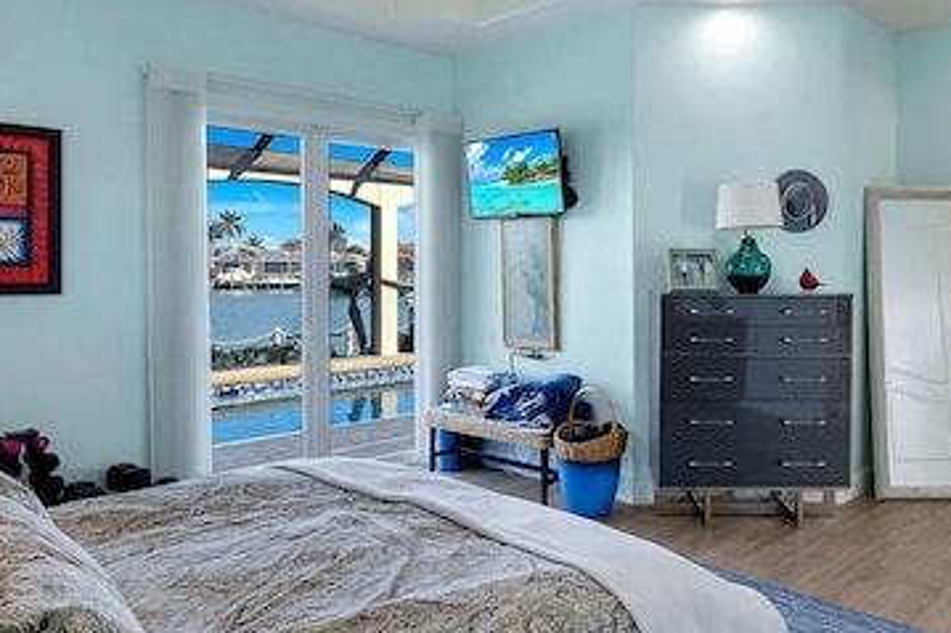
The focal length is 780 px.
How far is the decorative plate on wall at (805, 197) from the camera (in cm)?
454.3
